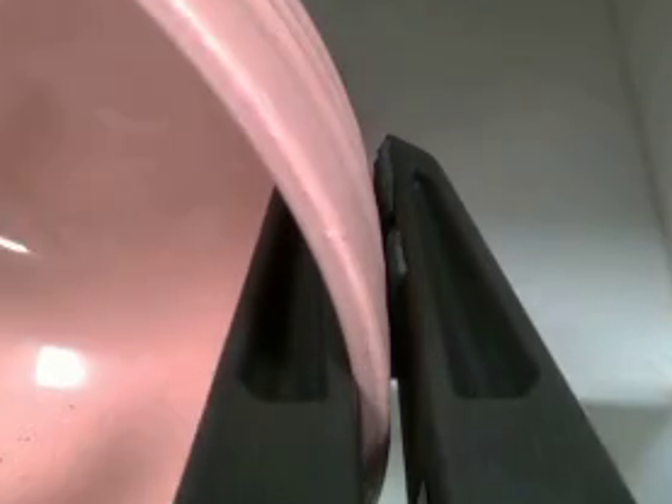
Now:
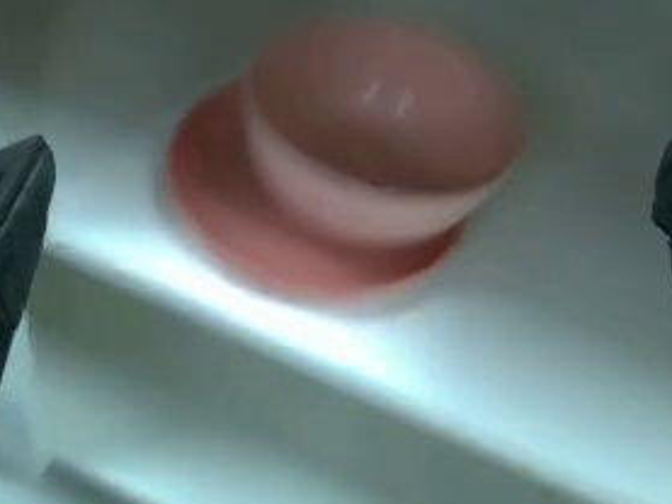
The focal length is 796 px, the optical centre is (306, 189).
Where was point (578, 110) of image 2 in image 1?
[420, 6]
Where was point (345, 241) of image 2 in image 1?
hidden
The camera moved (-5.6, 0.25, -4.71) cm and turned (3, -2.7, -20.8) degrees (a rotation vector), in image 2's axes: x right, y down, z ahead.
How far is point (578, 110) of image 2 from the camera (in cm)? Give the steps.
Match in image 1: (420, 6)
Lens distortion: small
Without the rotation = (420, 6) rotated by (-3, 2.7, 20.8) degrees = (507, 106)
Shift in x = 507 − 578 = -71 px
Pixels from centre = 507 − 306 = 201 px
Depth = (focal length × move right − pixels from centre × move ahead) ÷ shift = (796 × (-5.6) − 201 × (-4.71)) ÷ (-71) = (-4457.6 − (-946.71)) ÷ (-71) = -3510.89 ÷ (-71) = 49.4 cm
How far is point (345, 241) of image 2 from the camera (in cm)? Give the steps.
Match in image 1: hidden, so can't triangulate
Estimated depth ≈ 38.4 cm
